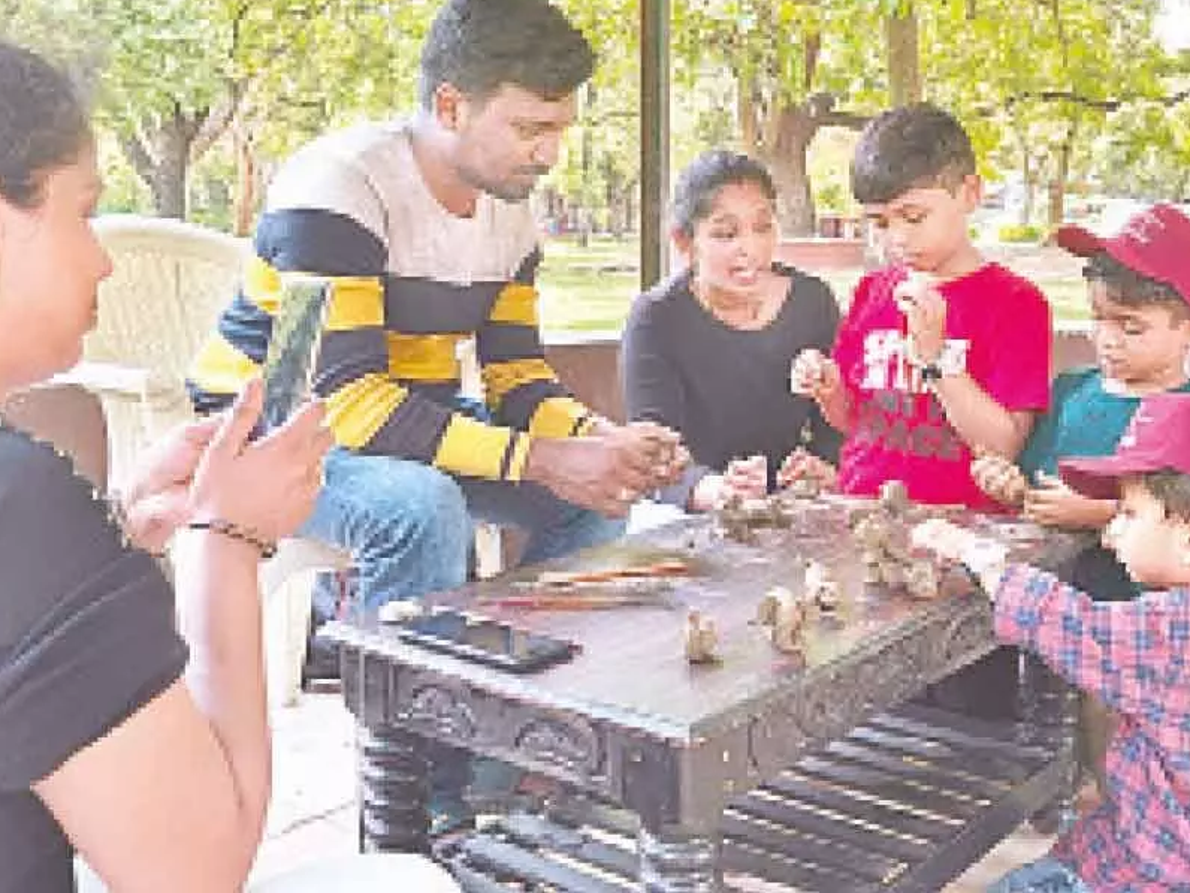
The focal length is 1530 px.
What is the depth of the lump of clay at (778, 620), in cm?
179.7
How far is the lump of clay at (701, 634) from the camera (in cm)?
174.6
